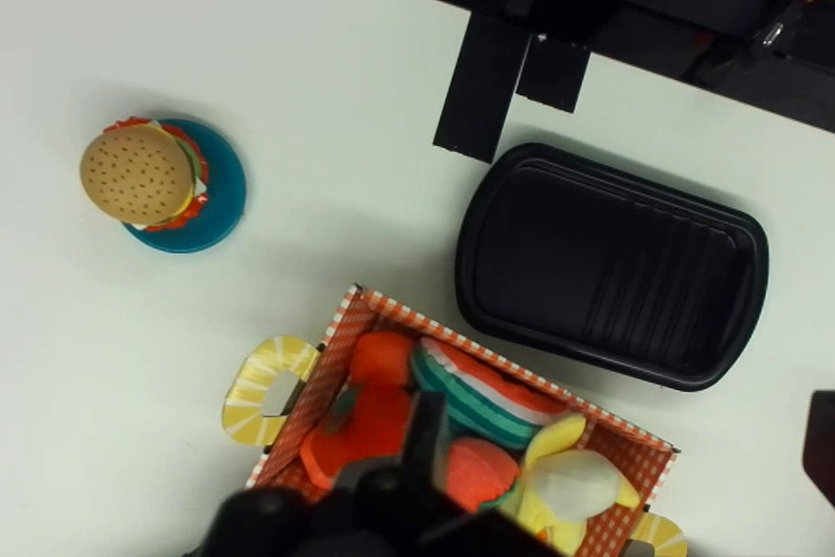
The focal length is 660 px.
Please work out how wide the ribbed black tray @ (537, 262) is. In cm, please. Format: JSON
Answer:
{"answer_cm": 15.5}
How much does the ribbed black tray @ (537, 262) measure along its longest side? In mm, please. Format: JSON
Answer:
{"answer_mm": 258}
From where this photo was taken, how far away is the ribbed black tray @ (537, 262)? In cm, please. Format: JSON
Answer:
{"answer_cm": 55.1}
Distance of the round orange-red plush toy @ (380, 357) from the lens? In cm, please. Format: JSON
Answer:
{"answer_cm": 49.1}
